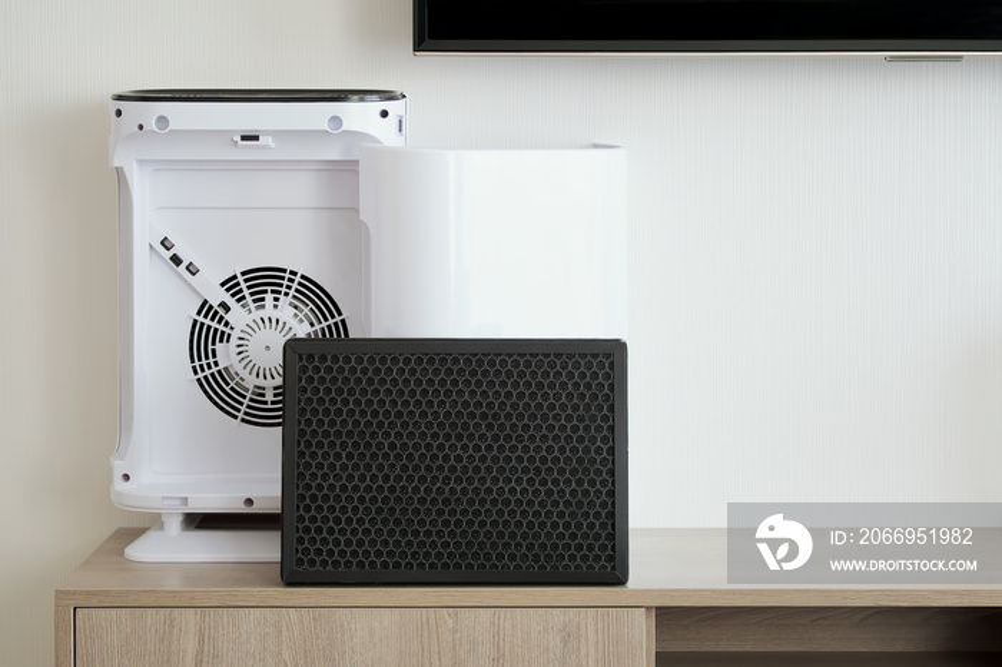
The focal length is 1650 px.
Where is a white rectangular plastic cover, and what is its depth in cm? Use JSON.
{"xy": [497, 241], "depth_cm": 178.0}
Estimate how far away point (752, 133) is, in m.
2.05
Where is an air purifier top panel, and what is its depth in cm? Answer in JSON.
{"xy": [255, 95], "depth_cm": 185.6}
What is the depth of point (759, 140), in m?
2.05
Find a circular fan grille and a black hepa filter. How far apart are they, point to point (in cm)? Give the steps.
Circular fan grille: pixel (256, 339), depth: about 188.4 cm
Black hepa filter: pixel (454, 461), depth: about 174.9 cm
Difference across the image: about 26.2 cm
Depth difference = 188.4 - 174.9 = 13.5 cm
Straight-line distance = sqrt(difference across the image^2 + depth difference^2) = sqrt(26.2^2 + 13.5^2) = 29.5 cm
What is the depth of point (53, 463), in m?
2.04
